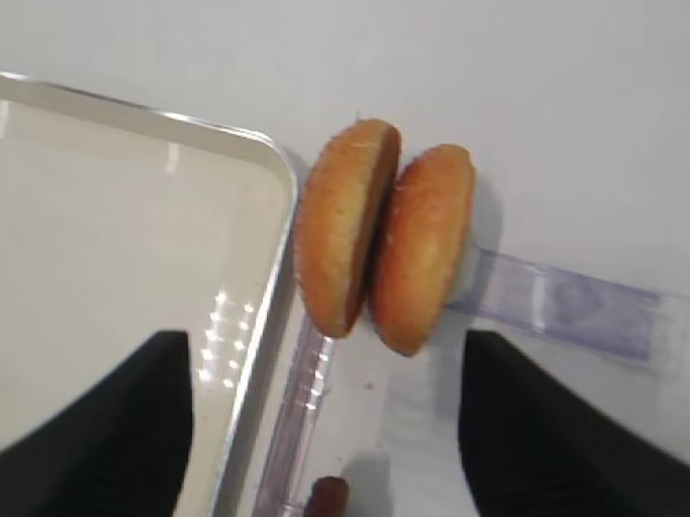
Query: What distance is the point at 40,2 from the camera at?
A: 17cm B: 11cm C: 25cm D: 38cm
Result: D
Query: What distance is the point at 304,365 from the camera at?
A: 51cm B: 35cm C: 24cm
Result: B
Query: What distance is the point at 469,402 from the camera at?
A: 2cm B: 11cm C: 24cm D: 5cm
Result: B
